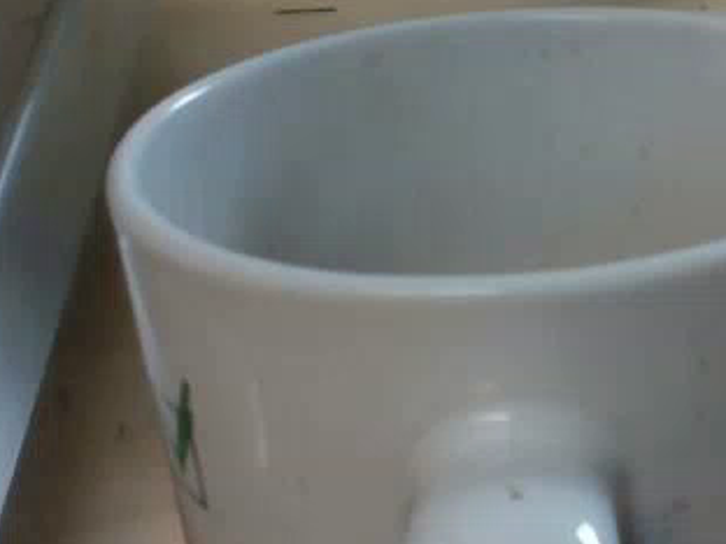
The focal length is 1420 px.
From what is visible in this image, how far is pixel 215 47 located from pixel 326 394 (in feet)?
0.902

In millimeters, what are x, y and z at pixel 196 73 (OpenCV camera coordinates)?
(-43, -51, 382)

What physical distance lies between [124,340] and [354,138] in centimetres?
12.1

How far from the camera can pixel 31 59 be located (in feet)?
0.903

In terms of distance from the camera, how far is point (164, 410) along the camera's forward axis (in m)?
0.157

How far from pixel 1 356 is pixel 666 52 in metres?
0.114

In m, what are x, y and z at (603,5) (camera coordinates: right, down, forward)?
(0.067, -0.074, 0.401)

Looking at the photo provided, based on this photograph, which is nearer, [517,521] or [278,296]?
[517,521]

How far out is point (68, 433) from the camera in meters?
0.272

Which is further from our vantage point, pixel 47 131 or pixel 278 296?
pixel 47 131

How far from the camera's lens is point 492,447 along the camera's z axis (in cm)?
12.1

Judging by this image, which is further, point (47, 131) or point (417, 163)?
point (47, 131)

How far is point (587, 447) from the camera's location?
0.124 m

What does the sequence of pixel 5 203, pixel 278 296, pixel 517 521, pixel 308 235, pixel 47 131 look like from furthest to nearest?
pixel 47 131 → pixel 5 203 → pixel 308 235 → pixel 278 296 → pixel 517 521

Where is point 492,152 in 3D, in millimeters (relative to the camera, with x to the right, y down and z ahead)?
(17, -16, 189)

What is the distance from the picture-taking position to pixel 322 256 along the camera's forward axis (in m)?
0.186

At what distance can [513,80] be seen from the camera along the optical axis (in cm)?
18.5

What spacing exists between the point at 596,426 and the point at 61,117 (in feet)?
0.571

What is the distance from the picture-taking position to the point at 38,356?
9.62 inches

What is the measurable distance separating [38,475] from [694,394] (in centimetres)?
16.2

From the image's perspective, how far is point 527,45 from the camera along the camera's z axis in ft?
0.600

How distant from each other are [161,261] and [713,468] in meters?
0.057

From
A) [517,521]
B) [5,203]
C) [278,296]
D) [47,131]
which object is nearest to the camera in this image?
[517,521]
